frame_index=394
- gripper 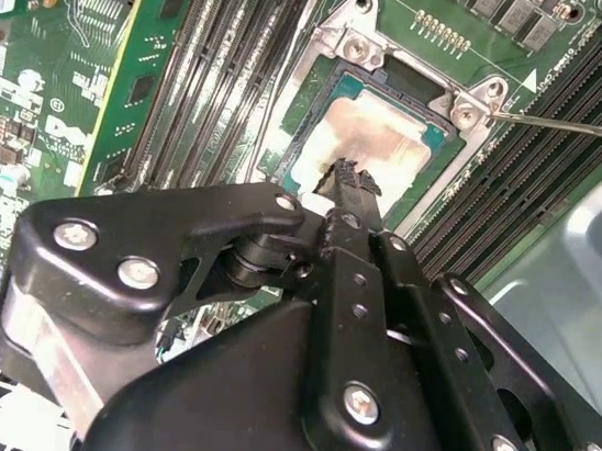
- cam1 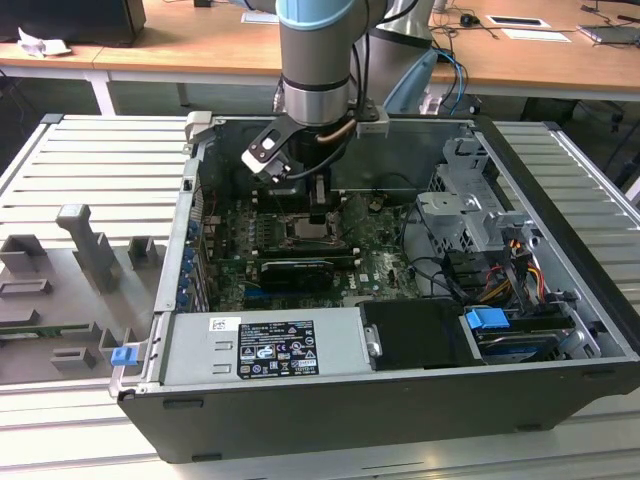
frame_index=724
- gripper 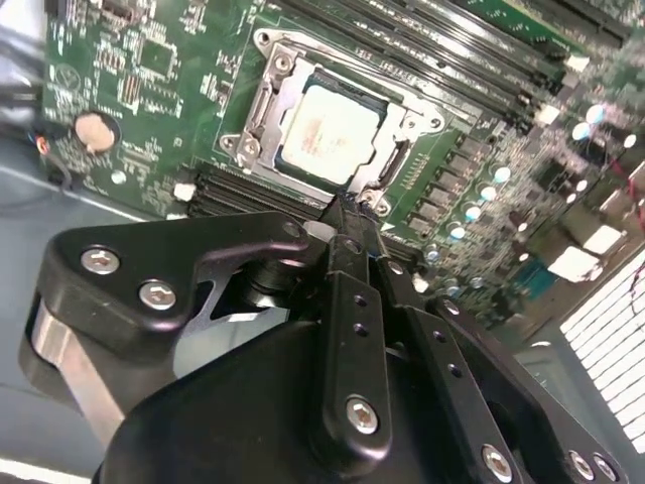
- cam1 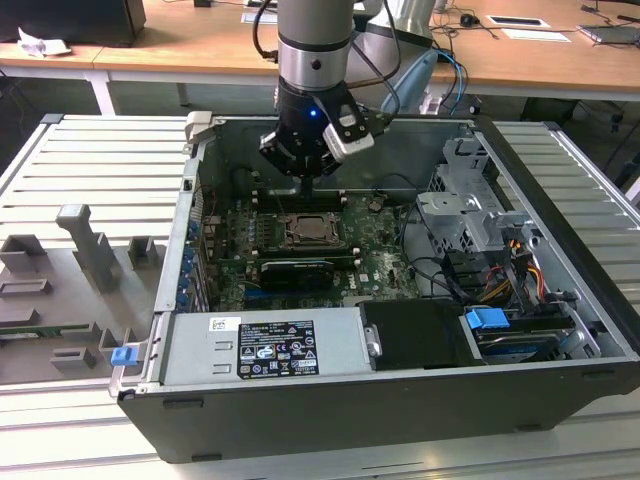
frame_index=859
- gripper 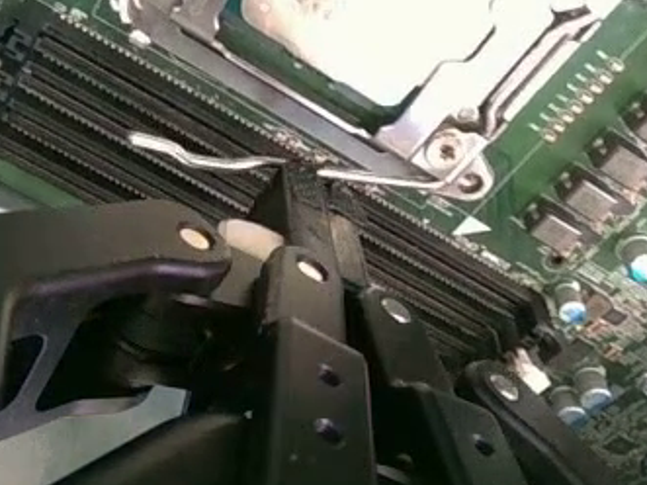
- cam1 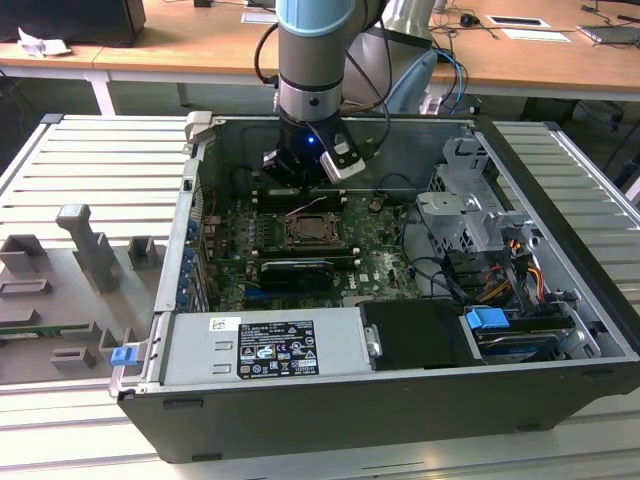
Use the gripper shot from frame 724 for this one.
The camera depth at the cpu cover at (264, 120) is 20.1 cm.
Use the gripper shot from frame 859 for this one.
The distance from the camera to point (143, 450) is 7.6 cm.
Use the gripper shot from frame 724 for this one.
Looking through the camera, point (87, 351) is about 6.6 cm away.
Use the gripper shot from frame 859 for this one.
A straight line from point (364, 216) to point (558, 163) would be 4.6 cm long.
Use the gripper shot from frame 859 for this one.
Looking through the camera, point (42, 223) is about 9.3 cm away.
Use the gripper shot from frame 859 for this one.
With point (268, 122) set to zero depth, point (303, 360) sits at -8.0 cm.
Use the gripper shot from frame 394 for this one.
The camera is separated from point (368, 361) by 7.0 cm.
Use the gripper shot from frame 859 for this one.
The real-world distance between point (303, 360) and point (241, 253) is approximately 3.4 cm.
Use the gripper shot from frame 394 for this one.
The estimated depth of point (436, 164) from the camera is 17.0 cm.
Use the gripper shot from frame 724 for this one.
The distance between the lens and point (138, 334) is 6.4 cm.
